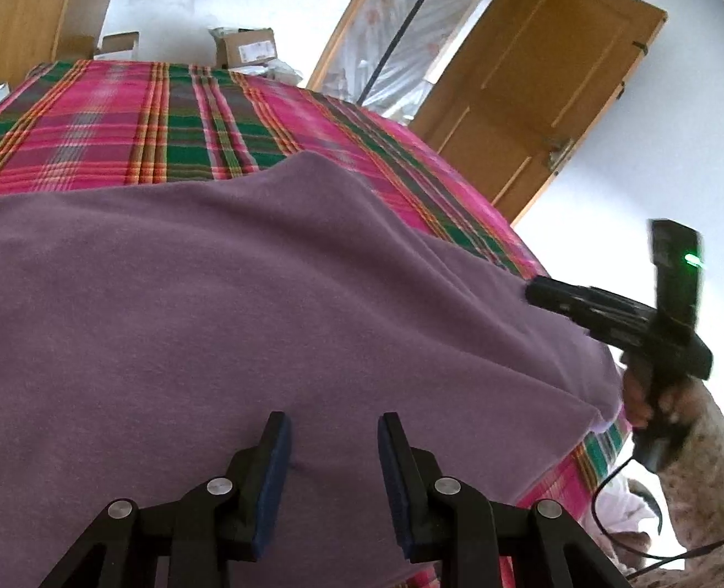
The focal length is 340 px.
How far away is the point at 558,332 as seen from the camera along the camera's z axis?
0.280m

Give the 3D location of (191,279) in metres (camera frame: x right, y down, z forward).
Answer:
(-0.074, -0.008, 0.134)

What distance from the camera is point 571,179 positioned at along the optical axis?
4.466ft

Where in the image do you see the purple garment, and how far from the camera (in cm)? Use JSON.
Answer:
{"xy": [208, 330], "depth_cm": 12.4}

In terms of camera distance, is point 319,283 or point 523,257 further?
point 523,257

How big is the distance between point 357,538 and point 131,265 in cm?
14.4

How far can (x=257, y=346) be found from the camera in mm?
131

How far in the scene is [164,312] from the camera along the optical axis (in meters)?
0.120

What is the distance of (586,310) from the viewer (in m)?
0.218

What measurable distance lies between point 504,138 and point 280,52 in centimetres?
109.3

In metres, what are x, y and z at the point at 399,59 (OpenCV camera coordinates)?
(0.248, -1.397, 1.650)

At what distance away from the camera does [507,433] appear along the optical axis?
6.63 inches

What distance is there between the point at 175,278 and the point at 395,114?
219.6 cm

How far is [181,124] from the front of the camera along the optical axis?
26.5 cm

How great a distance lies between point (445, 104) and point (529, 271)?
1.746 metres

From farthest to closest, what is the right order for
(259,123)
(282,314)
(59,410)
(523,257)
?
(523,257), (259,123), (282,314), (59,410)

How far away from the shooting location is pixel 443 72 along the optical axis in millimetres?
1762

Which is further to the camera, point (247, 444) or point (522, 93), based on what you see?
point (522, 93)
